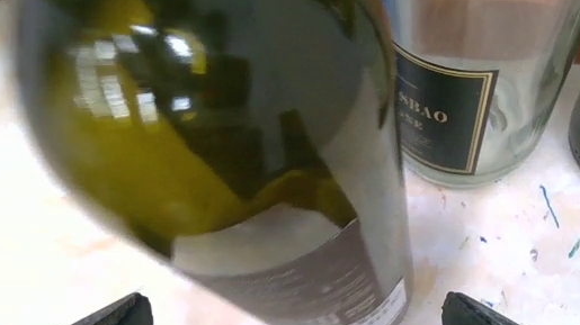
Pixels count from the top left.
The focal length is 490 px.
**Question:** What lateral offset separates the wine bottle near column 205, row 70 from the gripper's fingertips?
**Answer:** 1.1 cm left

